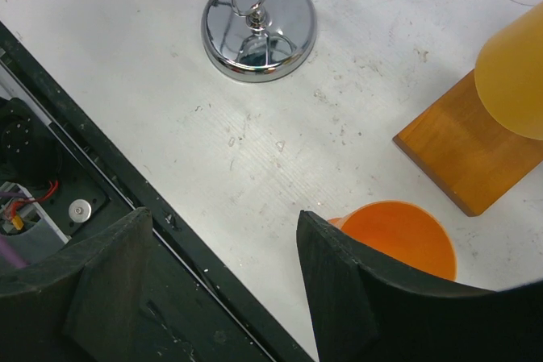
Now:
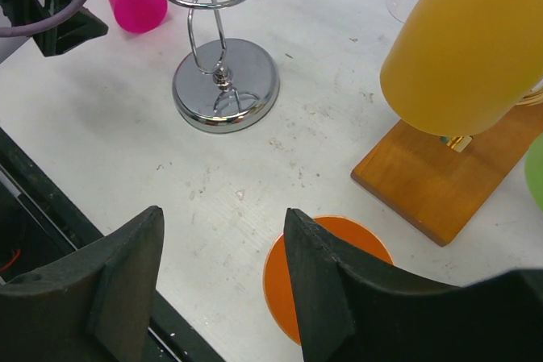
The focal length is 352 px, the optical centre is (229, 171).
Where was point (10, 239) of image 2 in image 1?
[48, 171]
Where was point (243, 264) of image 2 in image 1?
[278, 213]
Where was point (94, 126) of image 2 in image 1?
[127, 55]
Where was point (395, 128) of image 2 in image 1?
[447, 95]
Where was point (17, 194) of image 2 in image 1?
[48, 123]
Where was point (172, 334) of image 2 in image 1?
[205, 269]
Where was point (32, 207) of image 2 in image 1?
[65, 138]
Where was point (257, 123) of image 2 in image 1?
[303, 71]
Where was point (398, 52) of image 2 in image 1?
[512, 45]
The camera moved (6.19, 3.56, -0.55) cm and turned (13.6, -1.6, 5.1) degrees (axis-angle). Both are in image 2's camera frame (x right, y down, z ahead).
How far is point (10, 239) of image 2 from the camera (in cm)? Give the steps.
Same point in image 1: (48, 171)
Lens distortion: small
With the camera's turn undone = (48, 171) rotated by (-13.6, 1.6, -5.1) degrees = (59, 272)
Parallax in x = 59 - 10 = 49 px
Pixels from centre = 59 - 229 = -170 px
Depth = (focal length * move right - pixels from centre * move ahead) / parallax = (352 * 6.19 - (-170) * (-0.55)) / 49 = (2178.88 - 93.5) / 49 = 2085.38 / 49 = 42.6 cm
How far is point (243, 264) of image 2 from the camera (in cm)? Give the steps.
Same point in image 1: (278, 213)
Lens distortion: small
With the camera's turn undone = (278, 213) rotated by (-13.6, 1.6, -5.1) degrees = (299, 297)
Parallax in x = 299 - 243 = 56 px
Pixels from centre = 299 - 229 = 70 px
Depth = (focal length * move right - pixels from centre * move ahead) / parallax = (352 * 6.19 - 70 * (-0.55)) / 56 = (2178.88 - (-38.5)) / 56 = 2217.38 / 56 = 39.6 cm
